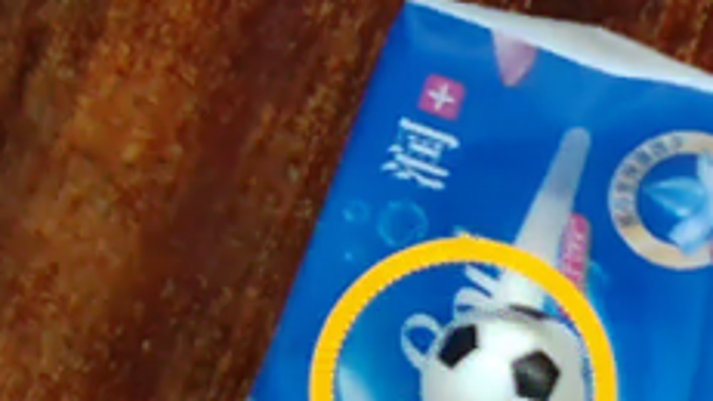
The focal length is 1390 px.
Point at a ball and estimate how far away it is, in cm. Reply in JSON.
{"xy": [504, 396], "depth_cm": 27.8}
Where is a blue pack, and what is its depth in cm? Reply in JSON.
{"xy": [538, 131], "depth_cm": 29.4}
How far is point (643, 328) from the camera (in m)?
0.300
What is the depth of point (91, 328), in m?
0.346
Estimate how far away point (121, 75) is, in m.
0.346
